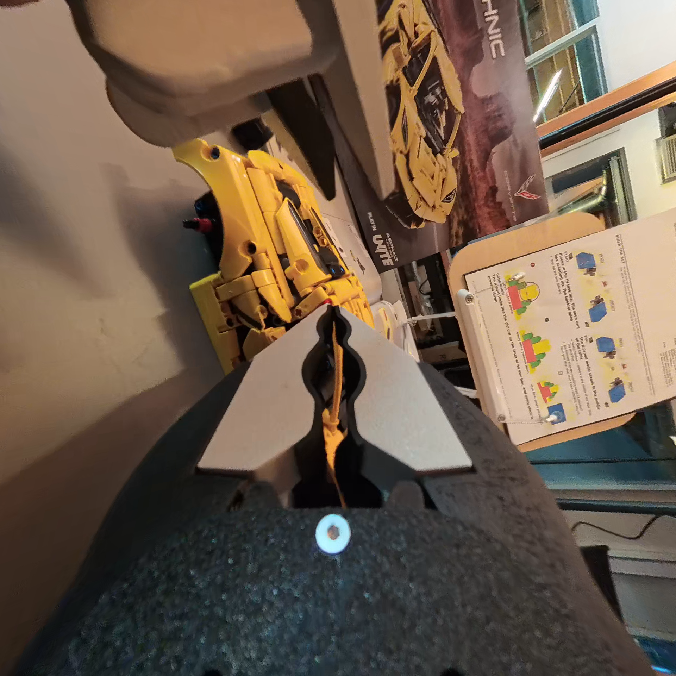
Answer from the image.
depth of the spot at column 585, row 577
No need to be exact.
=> 2 inches
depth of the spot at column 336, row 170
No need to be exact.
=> 17 inches
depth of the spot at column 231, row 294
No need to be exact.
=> 6 inches
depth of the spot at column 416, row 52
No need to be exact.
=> 15 inches
